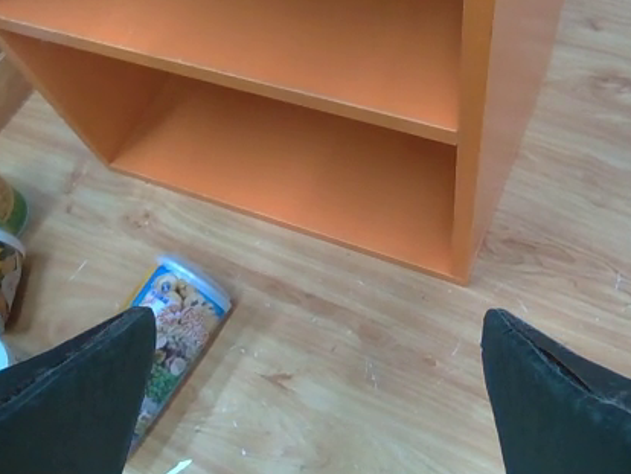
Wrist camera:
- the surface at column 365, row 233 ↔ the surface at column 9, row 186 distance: 32.3 cm
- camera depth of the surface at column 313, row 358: 44.0 cm
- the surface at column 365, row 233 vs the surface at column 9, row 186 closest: the surface at column 365, row 233
